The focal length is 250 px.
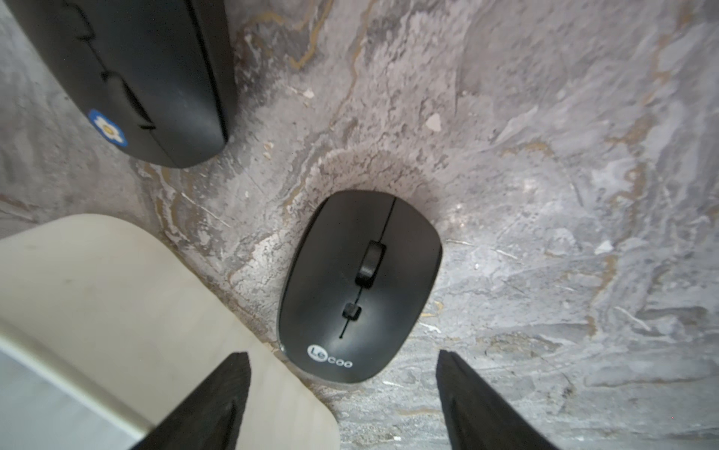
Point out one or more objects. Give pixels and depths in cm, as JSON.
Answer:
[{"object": "flower-sticker mouse", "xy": [128, 77], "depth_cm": 7.4}]

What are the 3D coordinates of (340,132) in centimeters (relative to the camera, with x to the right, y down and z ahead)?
(-0.2, -3.2, 9.7)

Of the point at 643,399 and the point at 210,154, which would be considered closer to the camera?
the point at 210,154

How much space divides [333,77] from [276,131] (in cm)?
2.9

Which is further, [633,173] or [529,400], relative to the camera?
[529,400]

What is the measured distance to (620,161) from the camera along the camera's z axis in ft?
0.289

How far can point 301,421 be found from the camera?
0.150m

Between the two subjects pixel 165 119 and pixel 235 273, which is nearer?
pixel 165 119

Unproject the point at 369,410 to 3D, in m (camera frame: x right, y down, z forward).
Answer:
(0.018, 0.127, 0.181)

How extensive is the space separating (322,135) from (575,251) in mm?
114

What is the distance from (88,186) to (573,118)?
20.9cm

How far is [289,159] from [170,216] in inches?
2.80

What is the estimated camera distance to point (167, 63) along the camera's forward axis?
0.237ft

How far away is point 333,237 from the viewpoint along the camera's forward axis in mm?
96

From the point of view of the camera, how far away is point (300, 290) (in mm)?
104

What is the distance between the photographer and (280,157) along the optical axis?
0.105 meters

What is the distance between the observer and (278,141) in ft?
0.334

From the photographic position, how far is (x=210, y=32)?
74 millimetres
